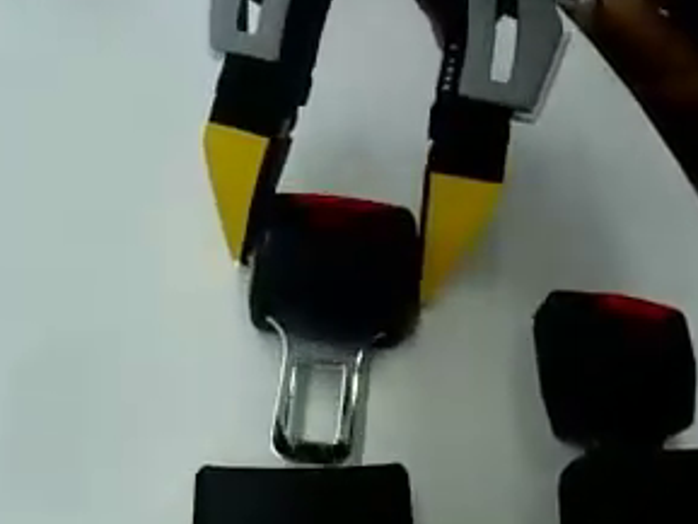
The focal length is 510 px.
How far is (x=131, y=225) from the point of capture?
192 mm

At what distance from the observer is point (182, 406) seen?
5.78 inches

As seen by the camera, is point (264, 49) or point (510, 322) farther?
point (510, 322)

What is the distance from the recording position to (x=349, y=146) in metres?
0.229

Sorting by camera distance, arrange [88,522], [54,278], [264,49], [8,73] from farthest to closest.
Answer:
[8,73]
[54,278]
[264,49]
[88,522]

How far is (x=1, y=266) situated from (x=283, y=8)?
0.483ft

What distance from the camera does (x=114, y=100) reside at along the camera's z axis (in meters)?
0.250

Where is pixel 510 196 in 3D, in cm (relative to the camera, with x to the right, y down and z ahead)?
(7.1, -3.1, 21.9)

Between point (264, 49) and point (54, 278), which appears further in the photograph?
point (54, 278)

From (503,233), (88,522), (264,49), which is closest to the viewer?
(88,522)

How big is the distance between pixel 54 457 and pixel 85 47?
28.1 cm

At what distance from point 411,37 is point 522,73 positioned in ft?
0.641

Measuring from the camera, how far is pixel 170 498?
128 mm

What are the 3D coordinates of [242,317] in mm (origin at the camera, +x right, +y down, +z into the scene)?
(-35, 18, 169)

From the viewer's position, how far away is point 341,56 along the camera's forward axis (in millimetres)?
284

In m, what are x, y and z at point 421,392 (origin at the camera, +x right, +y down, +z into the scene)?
(0.023, 0.040, 0.157)

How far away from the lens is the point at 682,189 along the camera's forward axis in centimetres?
25.0

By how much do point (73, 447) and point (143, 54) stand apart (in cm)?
24.5

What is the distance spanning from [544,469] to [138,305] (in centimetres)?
14.7

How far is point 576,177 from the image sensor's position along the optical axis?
0.776 ft

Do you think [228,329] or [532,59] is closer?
[532,59]

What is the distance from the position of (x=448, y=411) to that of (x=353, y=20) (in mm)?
270

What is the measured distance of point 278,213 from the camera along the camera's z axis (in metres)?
0.166
